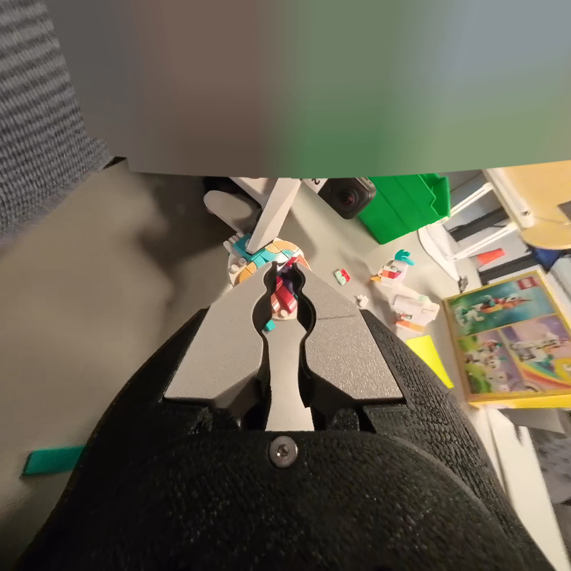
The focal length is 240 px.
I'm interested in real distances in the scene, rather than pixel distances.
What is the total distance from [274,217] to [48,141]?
4.01 inches

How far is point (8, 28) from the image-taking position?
2.47 inches

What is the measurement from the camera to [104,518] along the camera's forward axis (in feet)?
0.136

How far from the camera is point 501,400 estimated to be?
0.336 metres

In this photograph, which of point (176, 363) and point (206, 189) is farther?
point (206, 189)

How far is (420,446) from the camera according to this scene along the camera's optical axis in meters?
0.054

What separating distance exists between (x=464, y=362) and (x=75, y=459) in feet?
1.589

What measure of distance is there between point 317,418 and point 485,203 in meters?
3.022

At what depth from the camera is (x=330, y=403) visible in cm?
6.8

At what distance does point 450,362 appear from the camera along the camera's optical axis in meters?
0.387

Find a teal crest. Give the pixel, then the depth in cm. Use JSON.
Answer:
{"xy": [404, 257], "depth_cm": 30.4}

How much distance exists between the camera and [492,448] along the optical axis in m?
0.352

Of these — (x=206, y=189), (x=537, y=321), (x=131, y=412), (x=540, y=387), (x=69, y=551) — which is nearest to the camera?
(x=69, y=551)

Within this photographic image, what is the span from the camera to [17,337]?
0.112m

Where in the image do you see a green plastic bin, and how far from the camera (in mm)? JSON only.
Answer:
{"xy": [401, 207], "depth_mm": 351}

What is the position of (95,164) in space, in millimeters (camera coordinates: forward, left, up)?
(113, 90, 57)

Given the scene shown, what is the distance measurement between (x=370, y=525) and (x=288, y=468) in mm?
16

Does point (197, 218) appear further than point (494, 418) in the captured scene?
No

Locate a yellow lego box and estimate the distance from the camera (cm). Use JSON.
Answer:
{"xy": [509, 334], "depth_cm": 36.3}

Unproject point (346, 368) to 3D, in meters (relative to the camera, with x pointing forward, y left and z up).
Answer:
(0.072, -0.019, -0.025)
